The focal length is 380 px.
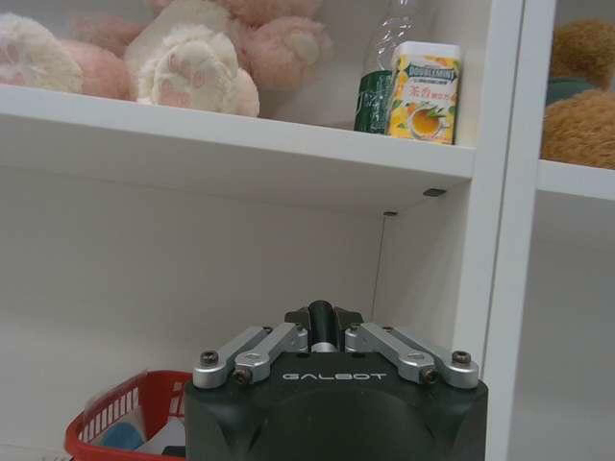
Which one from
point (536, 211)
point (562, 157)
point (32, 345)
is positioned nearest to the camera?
point (562, 157)

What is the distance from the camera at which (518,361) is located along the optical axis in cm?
44.4

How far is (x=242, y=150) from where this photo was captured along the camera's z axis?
22.4 cm

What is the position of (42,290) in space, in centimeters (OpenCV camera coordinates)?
(-31.2, 6.8, 44.8)

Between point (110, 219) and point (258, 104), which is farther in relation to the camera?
point (110, 219)

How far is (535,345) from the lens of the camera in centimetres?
44.4

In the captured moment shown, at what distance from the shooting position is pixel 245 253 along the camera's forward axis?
0.449 meters

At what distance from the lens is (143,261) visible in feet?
1.474

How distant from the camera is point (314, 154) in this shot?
0.215 metres

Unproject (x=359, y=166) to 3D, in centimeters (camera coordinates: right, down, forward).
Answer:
(3.4, -4.0, 22.5)

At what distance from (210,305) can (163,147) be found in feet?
0.816

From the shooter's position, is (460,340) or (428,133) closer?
(460,340)

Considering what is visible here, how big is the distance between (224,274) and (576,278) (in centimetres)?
42.2

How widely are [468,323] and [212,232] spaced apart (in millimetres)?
317

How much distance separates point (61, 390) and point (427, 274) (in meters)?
0.440

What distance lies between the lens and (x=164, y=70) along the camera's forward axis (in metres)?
0.235

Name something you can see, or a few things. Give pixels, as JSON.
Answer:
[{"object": "black pen", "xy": [323, 317]}]

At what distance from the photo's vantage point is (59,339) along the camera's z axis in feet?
1.459
